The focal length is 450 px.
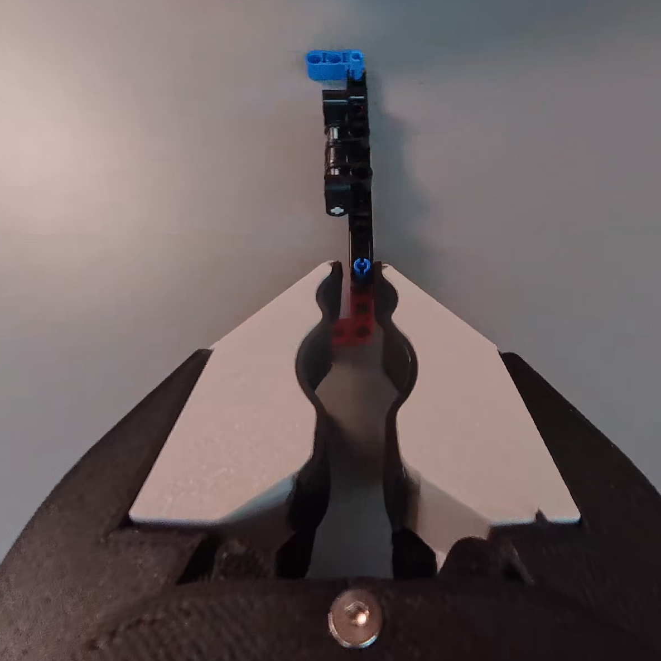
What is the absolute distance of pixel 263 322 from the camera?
10.6 cm

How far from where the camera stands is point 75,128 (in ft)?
0.592

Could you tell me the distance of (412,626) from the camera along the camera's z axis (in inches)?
1.99

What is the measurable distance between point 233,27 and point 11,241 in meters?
0.124

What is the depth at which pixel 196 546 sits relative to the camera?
0.064 meters

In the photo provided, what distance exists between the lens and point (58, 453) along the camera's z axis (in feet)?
0.492

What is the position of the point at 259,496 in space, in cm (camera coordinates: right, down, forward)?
(-1.0, 2.4, 6.9)

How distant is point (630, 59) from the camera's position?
179 millimetres

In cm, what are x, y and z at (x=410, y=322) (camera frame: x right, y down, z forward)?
(1.9, -0.2, 10.4)

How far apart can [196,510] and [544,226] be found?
152mm

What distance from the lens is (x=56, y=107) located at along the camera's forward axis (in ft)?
0.602

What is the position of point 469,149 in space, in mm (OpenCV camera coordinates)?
(56, -72, 172)

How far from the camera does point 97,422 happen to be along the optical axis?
0.152 metres

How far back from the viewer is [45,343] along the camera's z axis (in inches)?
6.27
